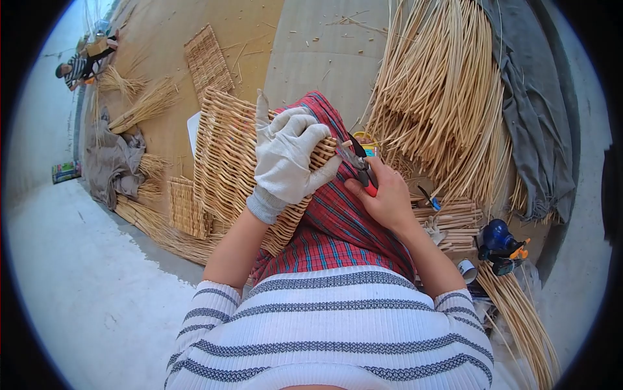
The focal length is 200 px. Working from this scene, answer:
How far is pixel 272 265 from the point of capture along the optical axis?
405 millimetres

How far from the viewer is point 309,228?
1.311 feet

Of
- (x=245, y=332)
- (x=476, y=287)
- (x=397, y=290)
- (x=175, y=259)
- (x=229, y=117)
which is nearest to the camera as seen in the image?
(x=245, y=332)

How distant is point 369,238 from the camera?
1.146 ft

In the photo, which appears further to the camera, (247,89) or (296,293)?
(247,89)

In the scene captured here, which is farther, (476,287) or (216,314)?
(476,287)

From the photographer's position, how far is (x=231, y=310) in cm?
26.7

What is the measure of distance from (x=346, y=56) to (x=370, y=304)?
82.6 centimetres

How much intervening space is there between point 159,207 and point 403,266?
1426 mm

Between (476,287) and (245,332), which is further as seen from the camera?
(476,287)

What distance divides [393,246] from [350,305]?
20.1 centimetres

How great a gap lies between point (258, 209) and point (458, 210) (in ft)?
2.637

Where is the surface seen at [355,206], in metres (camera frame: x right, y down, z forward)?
(0.076, 0.021, 0.346)

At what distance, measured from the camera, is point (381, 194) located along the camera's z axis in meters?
0.315

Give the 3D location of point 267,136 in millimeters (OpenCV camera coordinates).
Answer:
(-63, -83, 271)

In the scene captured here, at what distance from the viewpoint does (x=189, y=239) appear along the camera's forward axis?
1038 millimetres

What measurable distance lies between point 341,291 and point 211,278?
242mm

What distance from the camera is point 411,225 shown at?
0.999ft

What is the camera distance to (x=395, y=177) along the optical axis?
32.0 cm

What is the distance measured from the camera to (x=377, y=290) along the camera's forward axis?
0.217 meters

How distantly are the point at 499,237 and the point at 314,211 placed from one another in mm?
813

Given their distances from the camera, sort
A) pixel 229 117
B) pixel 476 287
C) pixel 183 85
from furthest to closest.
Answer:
pixel 183 85, pixel 476 287, pixel 229 117

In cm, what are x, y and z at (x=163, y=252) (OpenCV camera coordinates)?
(-102.1, 39.2, 104.3)
